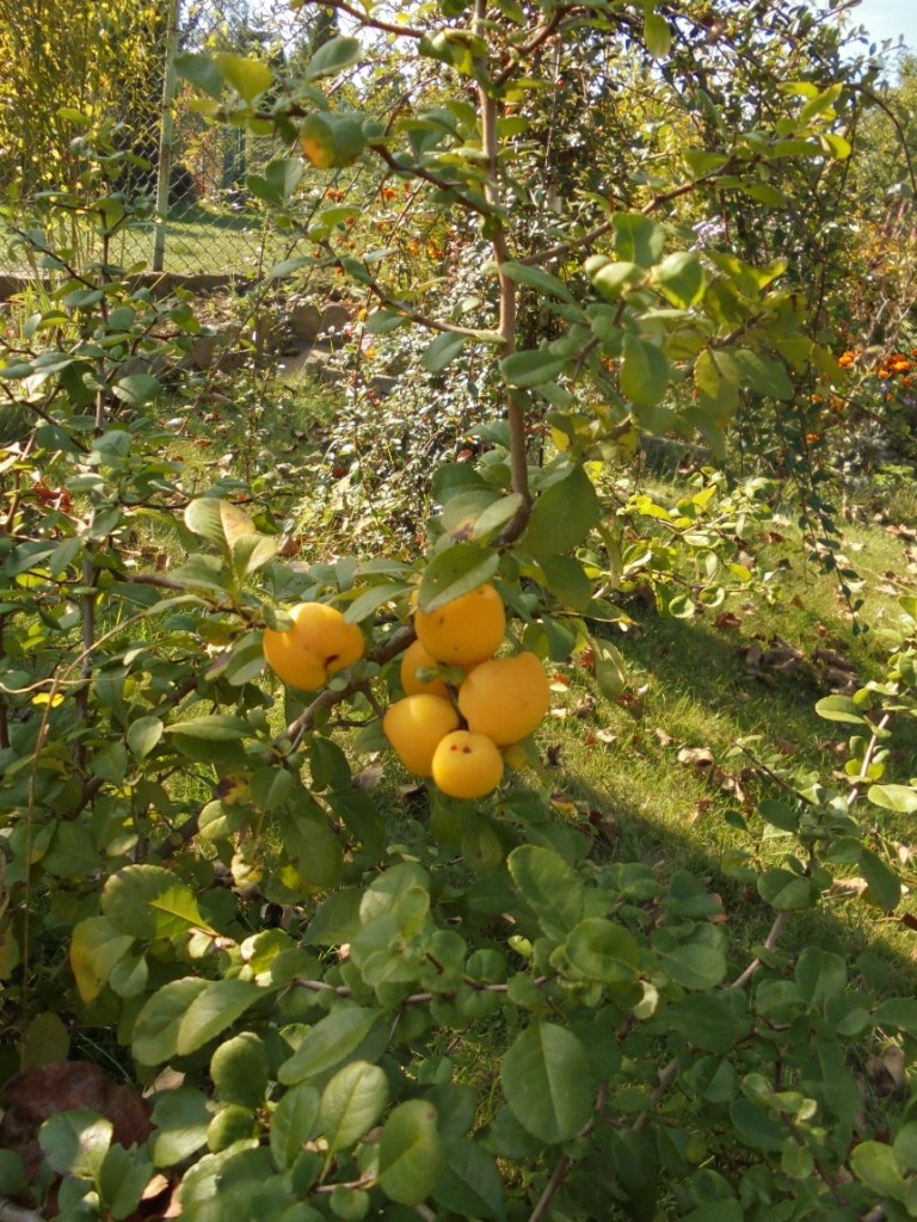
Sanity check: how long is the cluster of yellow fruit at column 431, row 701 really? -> 13.5 cm
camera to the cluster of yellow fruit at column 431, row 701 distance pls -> 70.0 cm
